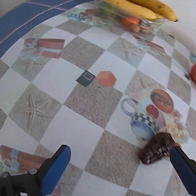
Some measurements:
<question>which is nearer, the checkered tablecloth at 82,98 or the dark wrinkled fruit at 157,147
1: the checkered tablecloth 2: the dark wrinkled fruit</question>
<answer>2</answer>
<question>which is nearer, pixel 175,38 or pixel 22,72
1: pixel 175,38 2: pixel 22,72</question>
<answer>2</answer>
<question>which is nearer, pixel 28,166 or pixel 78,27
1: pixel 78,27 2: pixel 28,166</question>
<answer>2</answer>
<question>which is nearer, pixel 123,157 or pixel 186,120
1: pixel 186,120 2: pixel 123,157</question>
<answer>2</answer>
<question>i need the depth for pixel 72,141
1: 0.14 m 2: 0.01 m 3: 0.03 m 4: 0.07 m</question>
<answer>1</answer>
